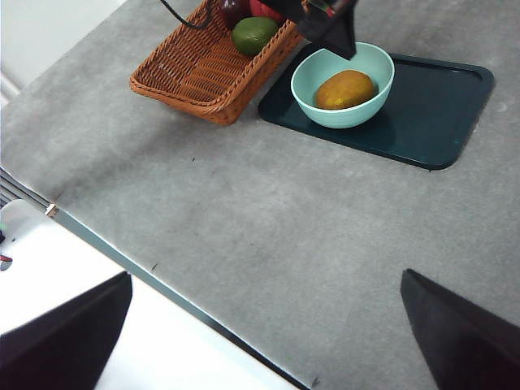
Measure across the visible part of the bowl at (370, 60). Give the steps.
True span ~ 11.4 cm
Opposite edges: (294, 95), (393, 77)
Span in the image = sqrt((393 - 294)**2 + (95 - 77)**2) = 101 px
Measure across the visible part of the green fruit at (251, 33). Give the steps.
True span ~ 6.3 cm
Opposite edges: (237, 48), (268, 17)
Span in the image = sqrt((268 - 237)**2 + (48 - 17)**2) = 44 px
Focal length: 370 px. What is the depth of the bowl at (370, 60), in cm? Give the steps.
Depth = focal length * true span / span in the image = 370 * 11.4 / 101 = 41.8 cm
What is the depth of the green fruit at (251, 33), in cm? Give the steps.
Depth = focal length * true span / span in the image = 370 * 6.3 / 44 = 53.0 cm
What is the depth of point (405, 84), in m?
0.474
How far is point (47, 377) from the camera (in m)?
0.083
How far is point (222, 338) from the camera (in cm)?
36.4
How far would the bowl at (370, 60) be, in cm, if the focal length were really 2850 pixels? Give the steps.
Depth = focal length * true span / span in the image = 2850 * 11.4 / 101 = 321.7 cm
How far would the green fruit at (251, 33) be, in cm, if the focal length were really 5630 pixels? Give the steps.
Depth = focal length * true span / span in the image = 5630 * 6.3 / 44 = 806.1 cm
